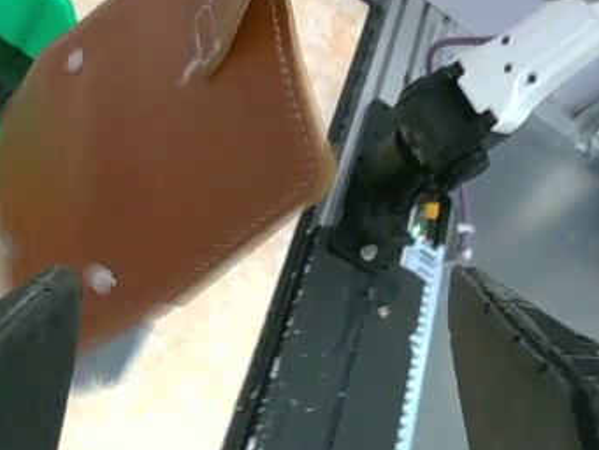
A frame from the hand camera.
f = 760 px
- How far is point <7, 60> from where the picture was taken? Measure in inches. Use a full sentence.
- The z-distance from the camera to point <7, 60> is 21 inches.
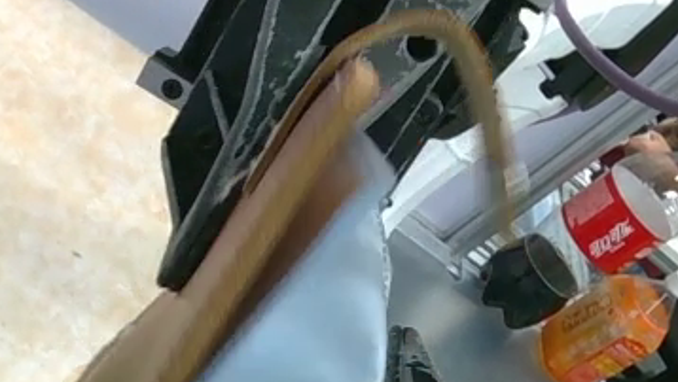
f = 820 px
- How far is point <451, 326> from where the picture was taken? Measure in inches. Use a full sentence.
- The z-distance from the camera to point <451, 326> is 37 inches.
